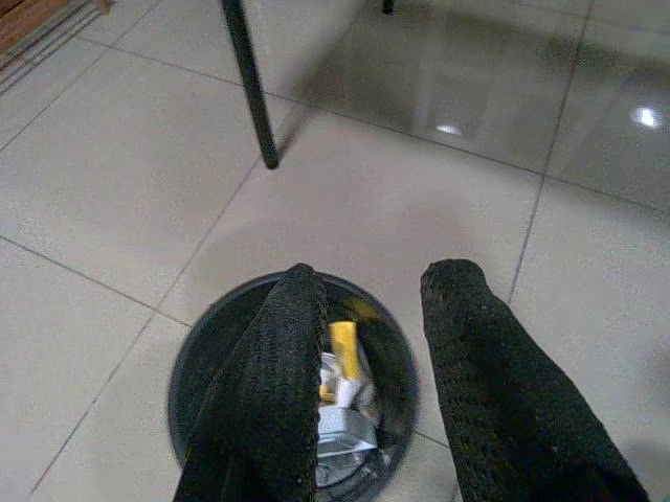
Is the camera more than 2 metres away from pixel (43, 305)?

no

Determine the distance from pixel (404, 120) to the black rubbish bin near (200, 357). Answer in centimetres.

61.8

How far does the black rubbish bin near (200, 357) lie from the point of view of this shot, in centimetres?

46.0

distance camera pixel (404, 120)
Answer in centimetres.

85.1

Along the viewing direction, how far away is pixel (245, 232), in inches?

29.2

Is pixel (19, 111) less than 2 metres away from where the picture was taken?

yes

